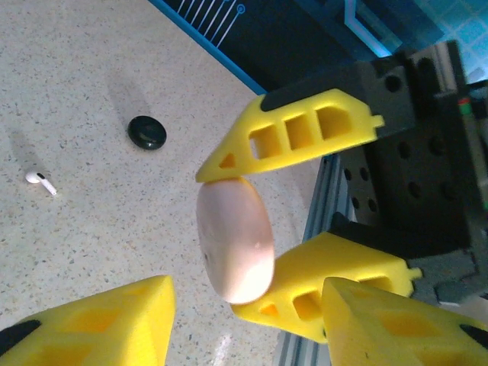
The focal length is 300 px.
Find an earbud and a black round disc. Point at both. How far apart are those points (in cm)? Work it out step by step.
Earbud: pixel (33, 177), depth ≈ 27.3 cm
Black round disc: pixel (146, 133), depth ≈ 36.9 cm
Gap across the image ≈ 9.4 cm
Depth gap = 36.9 - 27.3 = 9.6 cm
Distance = √(gap across the image² + depth gap²) = √(9.4² + 9.6²) = 13.4 cm
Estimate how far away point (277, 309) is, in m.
0.11
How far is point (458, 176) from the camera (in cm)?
9.6
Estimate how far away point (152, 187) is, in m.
0.35
